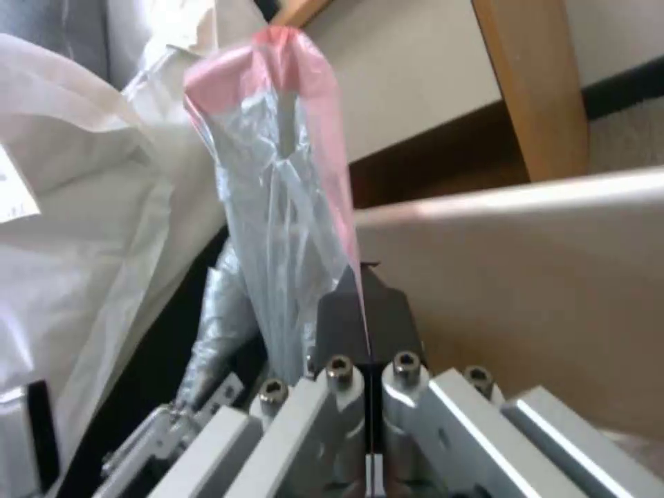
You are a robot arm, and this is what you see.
In this photo, of the spot at pixel (398, 183) and the spot at pixel (100, 348), the one closer to the camera is the spot at pixel (100, 348).
In camera coordinates, the spot at pixel (53, 113) has a depth of 33.7cm.
From the camera's viewpoint, the closer of the spot at pixel (116, 97) and the spot at pixel (380, 198) is the spot at pixel (116, 97).
The distance between the camera and the spot at pixel (51, 61) comes out to 35.4cm.
Measured from the camera, the spot at pixel (256, 191) is 15.5cm away.
The distance from the spot at pixel (51, 61) to the spot at pixel (256, 191) is 35.7cm.
